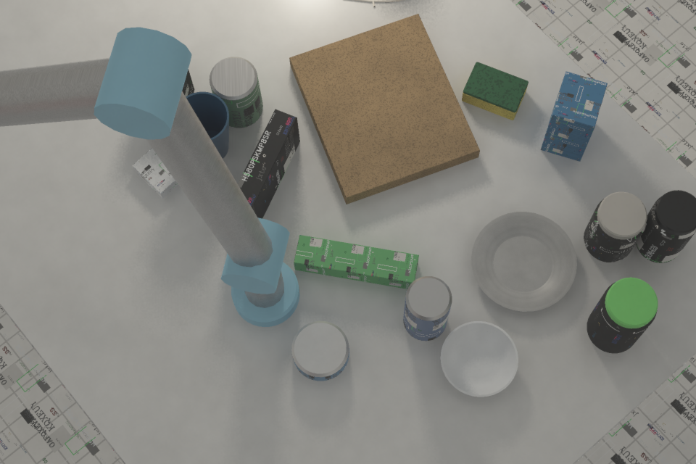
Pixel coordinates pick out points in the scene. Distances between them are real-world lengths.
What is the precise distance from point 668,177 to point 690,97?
0.918 m

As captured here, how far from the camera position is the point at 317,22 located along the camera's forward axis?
198.2cm

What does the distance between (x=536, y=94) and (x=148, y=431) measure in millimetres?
806

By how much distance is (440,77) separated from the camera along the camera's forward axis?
6.273 ft

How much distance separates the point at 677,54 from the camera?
276.4 centimetres

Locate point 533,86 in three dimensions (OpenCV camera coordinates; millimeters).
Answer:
(301, -235, 1936)

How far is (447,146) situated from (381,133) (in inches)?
4.15

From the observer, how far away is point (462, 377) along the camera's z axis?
1772mm

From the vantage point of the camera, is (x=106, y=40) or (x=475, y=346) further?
(x=106, y=40)

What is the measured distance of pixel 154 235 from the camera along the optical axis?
186.0cm

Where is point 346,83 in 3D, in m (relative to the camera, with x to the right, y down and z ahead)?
(-0.002, -0.237, 1.911)

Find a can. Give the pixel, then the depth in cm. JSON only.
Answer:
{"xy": [320, 351], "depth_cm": 175.8}

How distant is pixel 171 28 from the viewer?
78.03 inches

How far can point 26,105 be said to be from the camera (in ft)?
4.061

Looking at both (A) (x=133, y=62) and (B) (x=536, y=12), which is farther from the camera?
(B) (x=536, y=12)

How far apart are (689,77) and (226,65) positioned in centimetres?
133.2

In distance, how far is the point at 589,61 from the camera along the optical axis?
2.760 metres

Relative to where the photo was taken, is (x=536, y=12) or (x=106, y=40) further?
(x=536, y=12)
